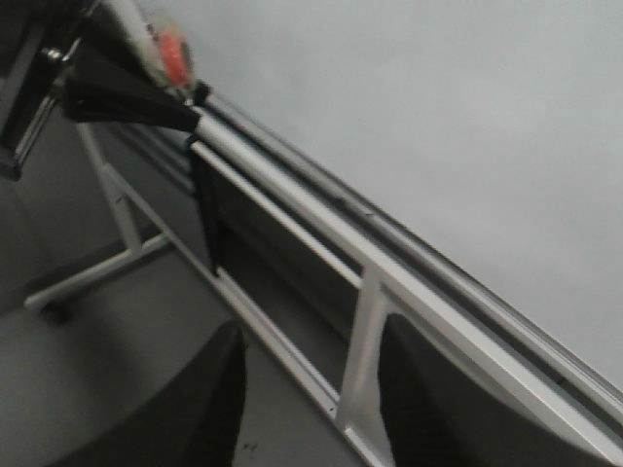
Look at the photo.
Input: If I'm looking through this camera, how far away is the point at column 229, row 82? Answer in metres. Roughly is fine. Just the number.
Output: 0.45
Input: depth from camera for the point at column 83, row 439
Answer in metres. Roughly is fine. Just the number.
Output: 0.98
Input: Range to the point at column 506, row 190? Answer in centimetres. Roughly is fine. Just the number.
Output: 28
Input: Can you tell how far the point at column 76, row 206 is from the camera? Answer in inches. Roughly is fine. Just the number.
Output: 43
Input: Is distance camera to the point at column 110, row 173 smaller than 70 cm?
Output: no
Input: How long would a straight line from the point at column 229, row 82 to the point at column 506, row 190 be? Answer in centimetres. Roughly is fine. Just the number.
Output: 29
